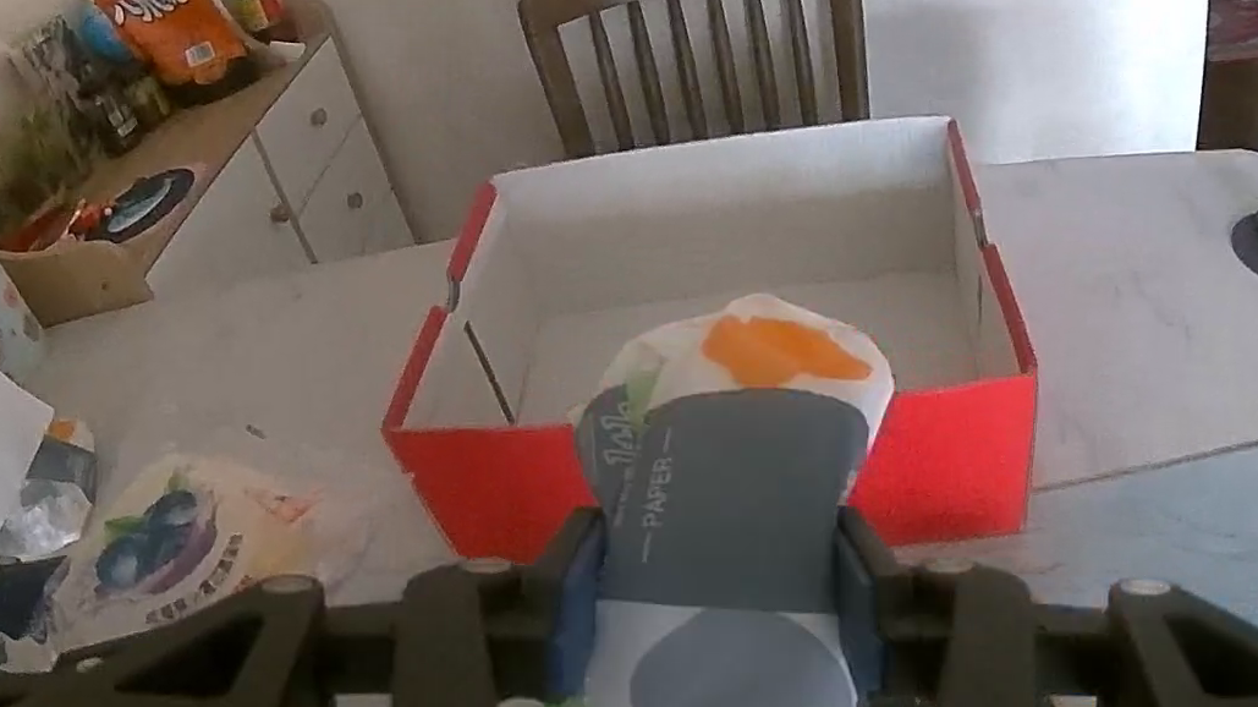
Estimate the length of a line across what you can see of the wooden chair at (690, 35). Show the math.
Real span ≈ 44.0 cm
Endpoints: (528, 57), (861, 13)
Apparent span = √((861 − 528)² + (57 − 13)²) = 336 px
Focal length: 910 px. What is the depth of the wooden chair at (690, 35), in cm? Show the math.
Distance from the camera = focal length × real span ÷ apparent span = 910 × 44.0 ÷ 336 = 119.2 cm
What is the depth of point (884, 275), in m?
0.55
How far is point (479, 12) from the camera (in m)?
1.18
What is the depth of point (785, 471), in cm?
13.7
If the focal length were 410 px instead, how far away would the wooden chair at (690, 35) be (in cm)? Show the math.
Distance from the camera = focal length × real span ÷ apparent span = 410 × 44.0 ÷ 336 = 53.7 cm
